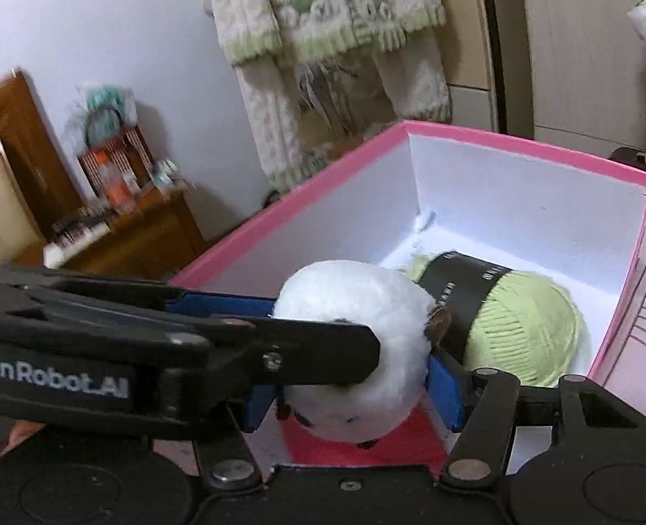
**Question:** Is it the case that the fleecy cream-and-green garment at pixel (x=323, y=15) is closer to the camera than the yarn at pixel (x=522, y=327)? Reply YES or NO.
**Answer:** NO

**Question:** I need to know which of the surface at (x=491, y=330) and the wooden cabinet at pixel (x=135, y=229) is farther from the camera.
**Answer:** The wooden cabinet at pixel (x=135, y=229), I'd say.

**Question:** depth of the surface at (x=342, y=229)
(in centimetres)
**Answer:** The surface at (x=342, y=229) sits about 30.4 centimetres away.

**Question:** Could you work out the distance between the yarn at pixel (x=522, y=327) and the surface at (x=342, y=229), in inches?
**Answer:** Around 6.3 inches.

